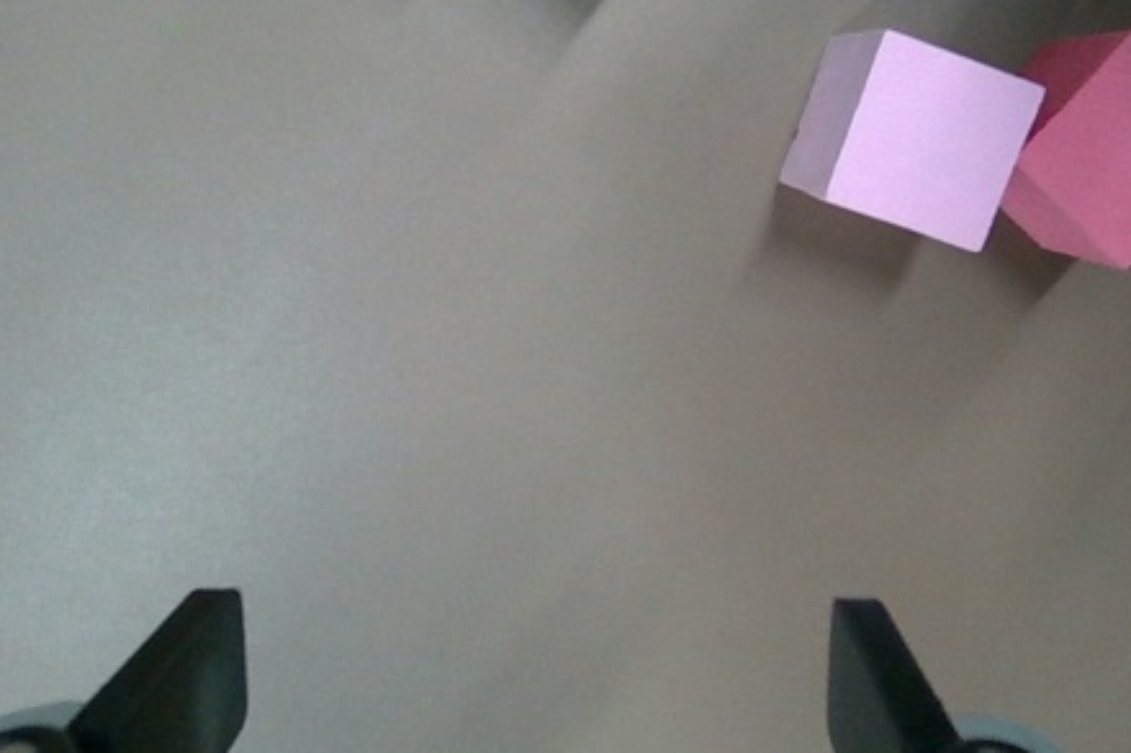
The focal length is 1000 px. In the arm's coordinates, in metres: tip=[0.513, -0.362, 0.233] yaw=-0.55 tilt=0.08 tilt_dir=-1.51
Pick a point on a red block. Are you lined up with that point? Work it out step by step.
Red block: pixel (1122, 147)
Spot straight below the gripper: (549, 338)
Gap right in the image ~ 0.198 m
Gap up in the image ~ 0.075 m
Image right, in the arm's axes = (cos(yaw), sin(yaw)) = (cos(-0.55), sin(-0.55)) = (0.853, -0.523)
Image up, in the arm's axes = (-sin(yaw), cos(yaw)) = (0.523, 0.853)
Move = gap right * image right + gap up * image up = 0.198 * (0.853, -0.523) + 0.075 * (0.523, 0.853) = (0.208, -0.040) m
Goal = tip + move = (0.513, -0.362) + (0.208, -0.040) = (0.721, -0.402) m
Length of the move = sqrt(0.208**2 + (-0.040)**2) = 0.212 m
Lined up (within 0.02 m)? 0.212 >= 0.02, so no
